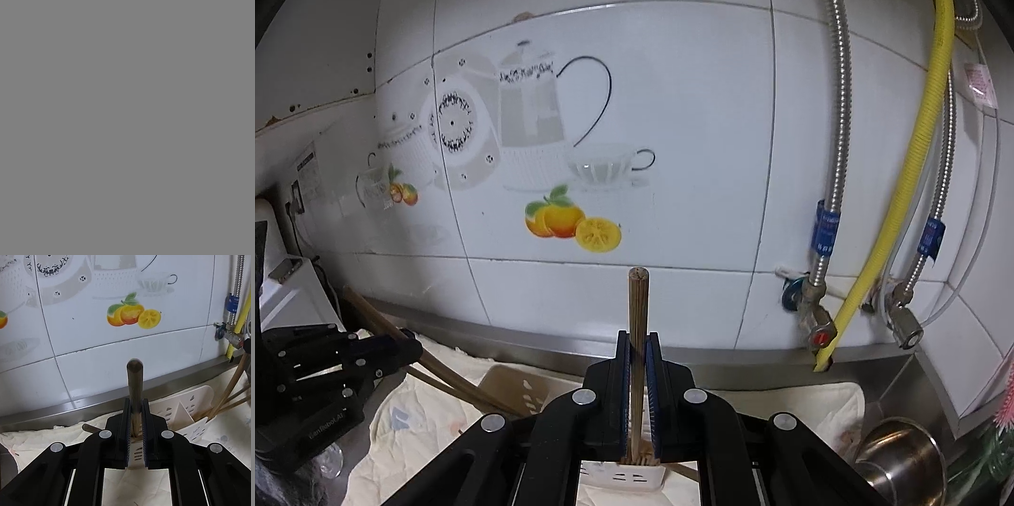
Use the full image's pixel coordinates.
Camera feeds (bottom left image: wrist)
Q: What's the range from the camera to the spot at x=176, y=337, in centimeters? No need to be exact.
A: 31 centimeters.
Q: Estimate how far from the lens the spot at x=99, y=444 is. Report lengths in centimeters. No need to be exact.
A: 7 centimeters.
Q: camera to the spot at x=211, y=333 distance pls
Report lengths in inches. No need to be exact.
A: 13 inches.
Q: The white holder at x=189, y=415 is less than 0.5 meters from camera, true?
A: Yes.
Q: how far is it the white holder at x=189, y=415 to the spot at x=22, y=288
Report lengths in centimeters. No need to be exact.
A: 35 centimeters.
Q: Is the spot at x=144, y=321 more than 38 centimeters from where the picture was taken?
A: No.
